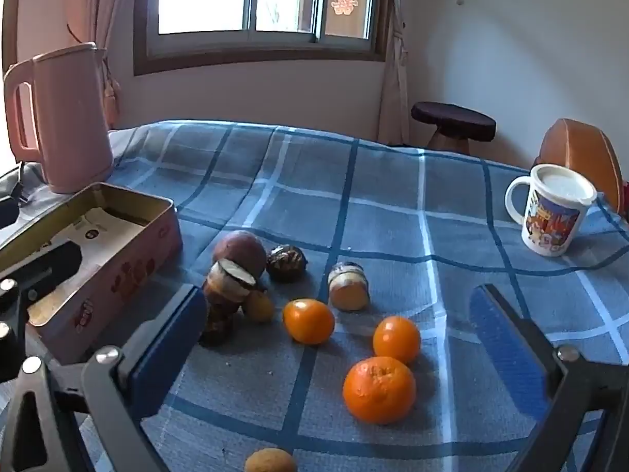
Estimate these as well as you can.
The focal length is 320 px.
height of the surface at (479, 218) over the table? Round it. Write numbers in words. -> Zero centimetres.
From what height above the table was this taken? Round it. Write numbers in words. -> Twenty-one centimetres.
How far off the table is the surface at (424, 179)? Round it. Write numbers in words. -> Three centimetres.
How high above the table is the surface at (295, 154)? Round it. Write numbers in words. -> Four centimetres.
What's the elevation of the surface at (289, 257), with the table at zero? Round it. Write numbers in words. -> Two centimetres.
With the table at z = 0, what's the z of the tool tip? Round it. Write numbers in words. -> Eleven centimetres.
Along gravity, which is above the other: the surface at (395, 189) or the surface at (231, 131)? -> The surface at (231, 131).
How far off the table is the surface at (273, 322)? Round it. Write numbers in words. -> Zero centimetres.
